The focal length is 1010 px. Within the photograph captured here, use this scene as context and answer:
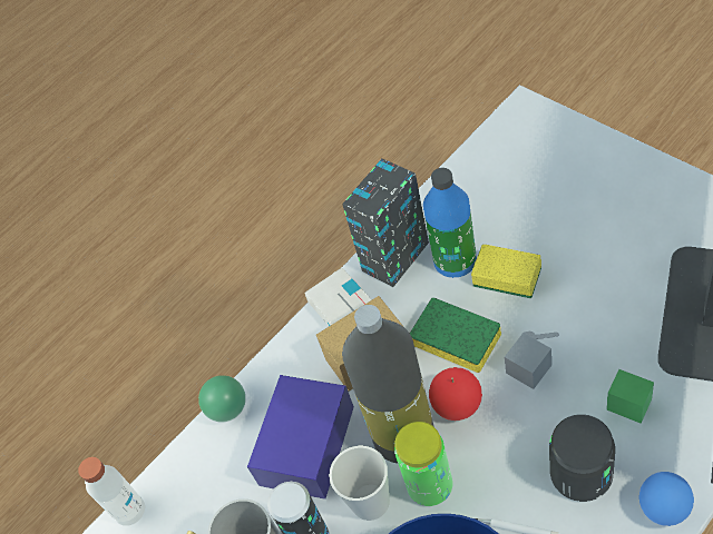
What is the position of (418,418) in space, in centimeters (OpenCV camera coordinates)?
(8.0, 19.7, 130.3)

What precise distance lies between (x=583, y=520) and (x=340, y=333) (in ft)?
1.36

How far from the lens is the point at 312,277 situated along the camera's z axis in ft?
8.30

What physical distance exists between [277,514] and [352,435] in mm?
222

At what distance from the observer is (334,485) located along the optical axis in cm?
128.2

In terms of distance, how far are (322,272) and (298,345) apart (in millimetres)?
1018

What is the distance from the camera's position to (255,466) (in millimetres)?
1345

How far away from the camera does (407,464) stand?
4.075ft

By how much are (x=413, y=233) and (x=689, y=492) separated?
55.0cm

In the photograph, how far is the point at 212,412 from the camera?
4.675ft

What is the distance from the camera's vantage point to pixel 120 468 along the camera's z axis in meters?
2.31

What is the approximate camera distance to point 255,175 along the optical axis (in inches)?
108.80

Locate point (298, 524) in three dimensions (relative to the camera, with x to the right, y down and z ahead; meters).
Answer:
(-0.071, 0.314, 1.233)

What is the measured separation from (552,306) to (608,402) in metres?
0.19

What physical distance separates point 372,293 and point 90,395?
3.734 ft

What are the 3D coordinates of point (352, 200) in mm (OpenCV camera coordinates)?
(-6, -95, 1443)

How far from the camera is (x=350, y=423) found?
56.35 inches

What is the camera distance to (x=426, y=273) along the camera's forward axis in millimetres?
1558
